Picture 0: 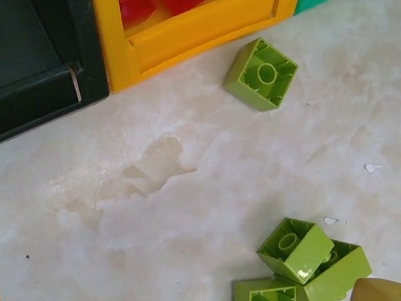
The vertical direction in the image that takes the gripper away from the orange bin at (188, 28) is down.
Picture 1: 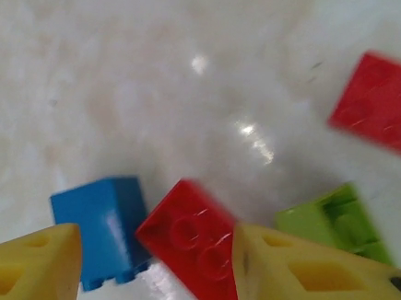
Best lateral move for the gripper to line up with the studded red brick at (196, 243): right.
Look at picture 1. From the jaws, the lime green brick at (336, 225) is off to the right as seen in the photo.
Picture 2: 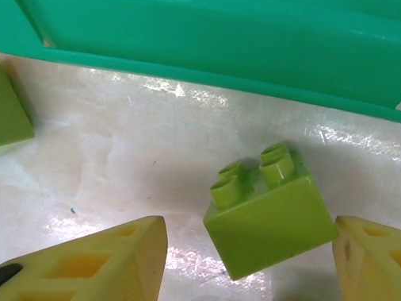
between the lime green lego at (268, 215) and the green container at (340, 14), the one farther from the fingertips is the green container.
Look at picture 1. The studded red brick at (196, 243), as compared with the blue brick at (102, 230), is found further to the right in the image.
